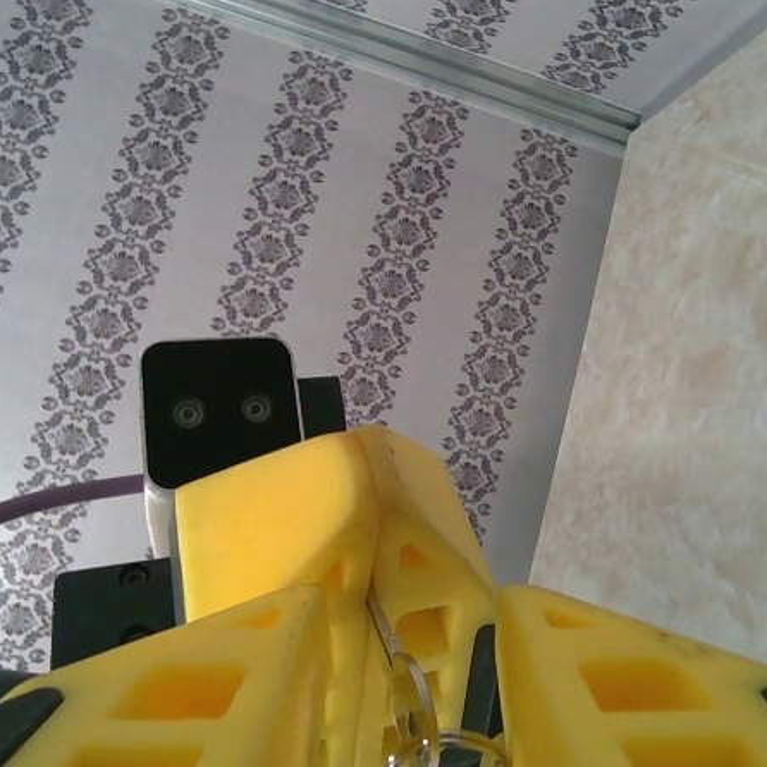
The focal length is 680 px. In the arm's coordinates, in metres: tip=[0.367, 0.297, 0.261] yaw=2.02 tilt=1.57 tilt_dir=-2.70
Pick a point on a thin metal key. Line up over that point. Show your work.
Thin metal key: at (384, 621)
Going straight down, the gripper lands at: (414, 617)
Offset right in the image ≈ -0.007 m
Offset up in the image ≈ 0.006 m
Image right, in the arm's axes = (cos(yaw), sin(yaw)) = (cos(2.02), sin(2.02)) = (-0.434, 0.901)
Image up, in the arm's axes = (-sin(yaw), cos(yaw)) = (-0.901, -0.434)
Move = offset right * image right + offset up * image up = -0.007 * (-0.434, 0.901) + 0.006 * (-0.901, -0.434) = (-0.002, -0.009) m
Target = tip + move = (0.367, 0.297) + (-0.002, -0.009) = (0.365, 0.288) m
Distance to move = sqrt((-0.002)^2 + (-0.009)^2) = 0.009 m
Lined up to begin with (within 0.02 m)? 0.009 < 0.02, so yes
